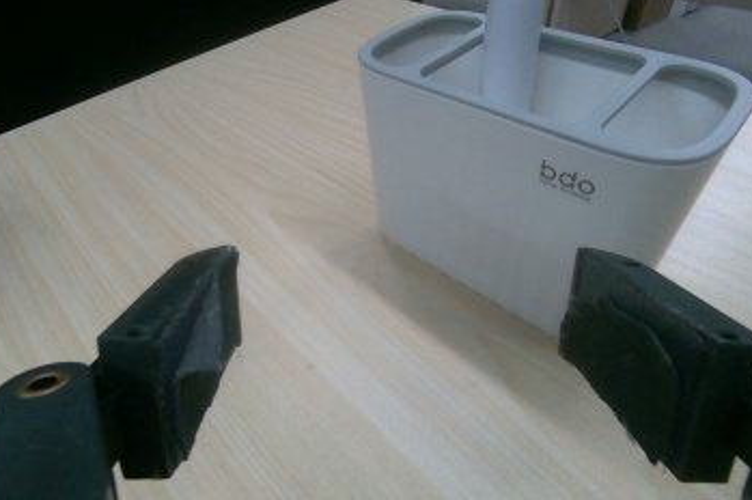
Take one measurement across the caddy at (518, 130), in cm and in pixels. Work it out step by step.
Actual size ≈ 15.0 cm
Opposite edges: (367, 41), (679, 225)
Size in the image = √((679 − 367)² + (225 − 41)²) = 362 px
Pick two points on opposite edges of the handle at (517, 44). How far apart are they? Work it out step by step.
Actual size ≈ 2.3 cm
Opposite edges: (483, 41), (537, 47)
Size in the image = √((537 − 483)² + (47 − 41)²) = 54 px
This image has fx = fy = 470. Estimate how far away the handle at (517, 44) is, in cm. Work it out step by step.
Depth = focal length × actual size ÷ size in the image = 470 × 2.3 ÷ 54 = 20.0 cm
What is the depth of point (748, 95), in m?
0.164
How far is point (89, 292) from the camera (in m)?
0.278
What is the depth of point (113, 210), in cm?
33.1
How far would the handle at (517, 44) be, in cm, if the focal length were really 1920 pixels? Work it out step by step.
Depth = focal length × actual size ÷ size in the image = 1920 × 2.3 ÷ 54 = 81.8 cm
